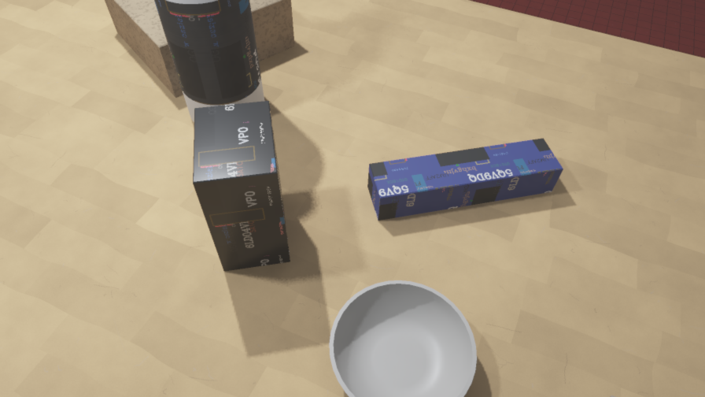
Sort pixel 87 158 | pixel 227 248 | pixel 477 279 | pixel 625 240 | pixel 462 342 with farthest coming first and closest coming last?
pixel 87 158, pixel 625 240, pixel 477 279, pixel 227 248, pixel 462 342

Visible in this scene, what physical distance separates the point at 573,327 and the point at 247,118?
0.321m

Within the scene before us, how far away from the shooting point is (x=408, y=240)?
47.1 cm

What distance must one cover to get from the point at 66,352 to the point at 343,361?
223 millimetres

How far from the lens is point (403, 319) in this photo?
414 mm

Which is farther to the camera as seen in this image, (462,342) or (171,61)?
(171,61)

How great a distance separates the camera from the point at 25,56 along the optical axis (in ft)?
2.091

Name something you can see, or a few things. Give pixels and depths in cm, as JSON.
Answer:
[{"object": "bowl", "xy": [402, 343], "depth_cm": 40.3}, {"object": "box", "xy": [240, 184], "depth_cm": 36.1}]

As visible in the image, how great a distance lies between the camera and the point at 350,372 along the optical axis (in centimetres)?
37.9

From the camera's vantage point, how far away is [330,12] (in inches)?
28.18

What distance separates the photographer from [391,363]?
0.393 metres

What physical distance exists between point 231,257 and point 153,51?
284 millimetres

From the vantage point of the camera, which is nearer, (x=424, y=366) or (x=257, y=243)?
(x=424, y=366)

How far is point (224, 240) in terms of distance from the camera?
41.0 centimetres

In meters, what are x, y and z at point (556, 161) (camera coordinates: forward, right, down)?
(0.490, 0.202, -0.037)

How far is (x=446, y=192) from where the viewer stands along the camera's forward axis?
473 millimetres

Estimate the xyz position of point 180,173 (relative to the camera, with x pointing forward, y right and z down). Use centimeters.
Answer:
(51.8, -18.0, -2.6)

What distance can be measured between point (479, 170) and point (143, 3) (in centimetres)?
43.9
